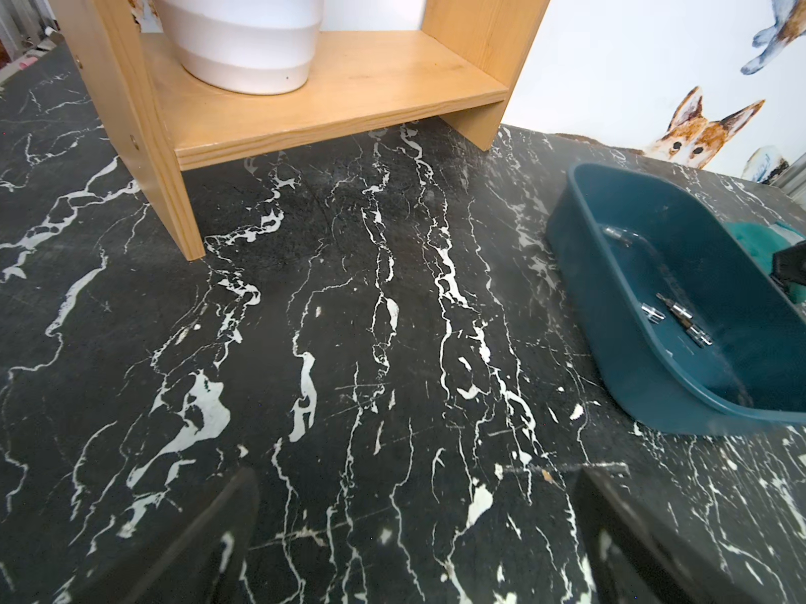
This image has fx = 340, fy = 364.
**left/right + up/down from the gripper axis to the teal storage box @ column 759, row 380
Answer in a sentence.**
The in-plane displacement from the gripper axis to the teal storage box @ column 759, row 380 amounts to 27.9 centimeters to the right and 9.6 centimeters down.

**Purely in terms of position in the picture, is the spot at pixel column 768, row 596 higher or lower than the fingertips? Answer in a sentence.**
The spot at pixel column 768, row 596 is lower in the picture.

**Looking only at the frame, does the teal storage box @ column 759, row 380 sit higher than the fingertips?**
Yes.

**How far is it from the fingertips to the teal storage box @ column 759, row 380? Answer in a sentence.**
The distance from the fingertips to the teal storage box @ column 759, row 380 is 33.3 centimeters.

